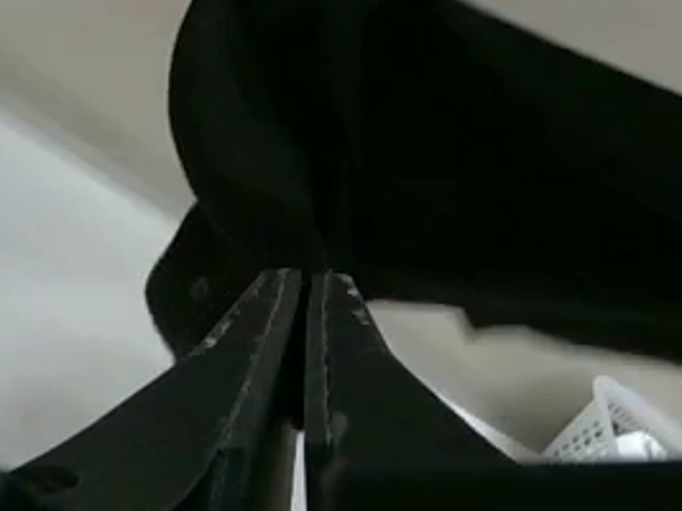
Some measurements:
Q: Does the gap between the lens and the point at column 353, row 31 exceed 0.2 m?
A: yep
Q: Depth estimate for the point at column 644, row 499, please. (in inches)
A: around 1.3 in
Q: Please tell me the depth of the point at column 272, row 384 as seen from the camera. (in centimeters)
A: around 10.7 cm
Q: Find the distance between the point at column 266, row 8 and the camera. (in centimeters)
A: around 26.7 cm
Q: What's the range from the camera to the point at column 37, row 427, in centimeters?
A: around 57.3 cm
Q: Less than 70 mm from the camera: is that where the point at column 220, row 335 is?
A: nope
